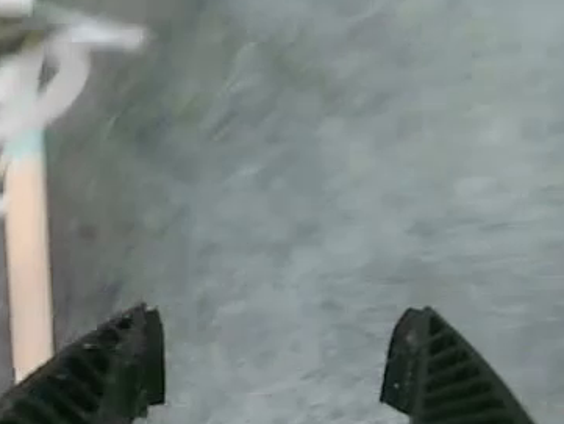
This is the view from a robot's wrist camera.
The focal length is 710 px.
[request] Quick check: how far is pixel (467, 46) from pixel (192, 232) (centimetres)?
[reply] Approximately 9.9 cm.
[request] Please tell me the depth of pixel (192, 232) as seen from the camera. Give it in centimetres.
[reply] That's 21.7 cm.
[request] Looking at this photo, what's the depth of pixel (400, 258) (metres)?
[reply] Around 0.228 m.
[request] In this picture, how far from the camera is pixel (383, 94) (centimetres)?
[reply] Maybe 21.9 cm.
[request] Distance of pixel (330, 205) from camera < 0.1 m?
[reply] no
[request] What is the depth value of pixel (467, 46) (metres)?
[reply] Looks like 0.221 m.
